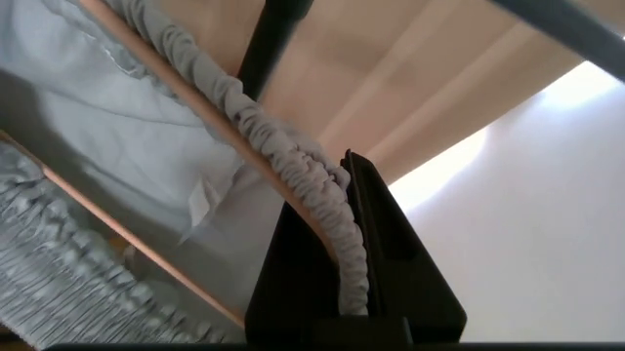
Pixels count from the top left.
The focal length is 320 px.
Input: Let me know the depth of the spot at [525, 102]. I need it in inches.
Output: 30.6
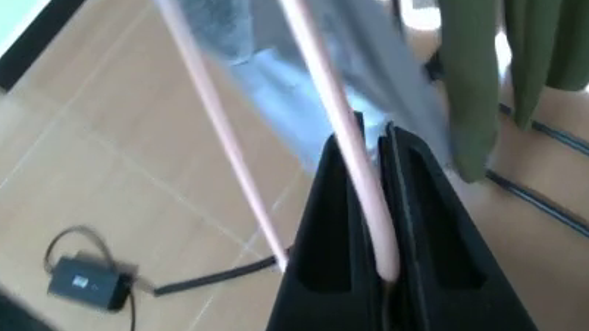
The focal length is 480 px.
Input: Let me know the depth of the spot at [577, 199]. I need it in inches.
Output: 37.2
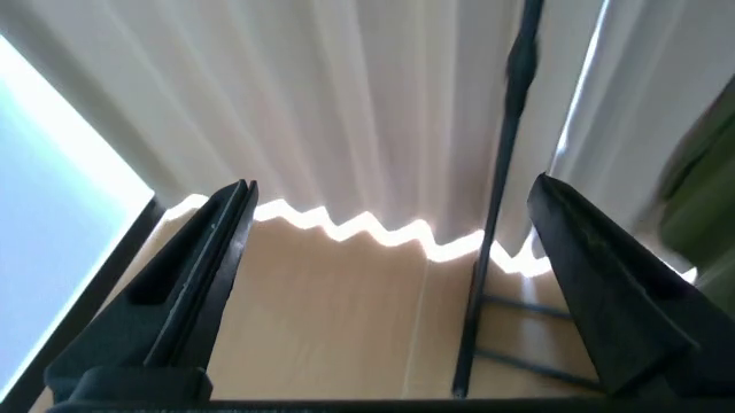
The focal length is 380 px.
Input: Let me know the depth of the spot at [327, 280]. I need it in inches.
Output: 50.7
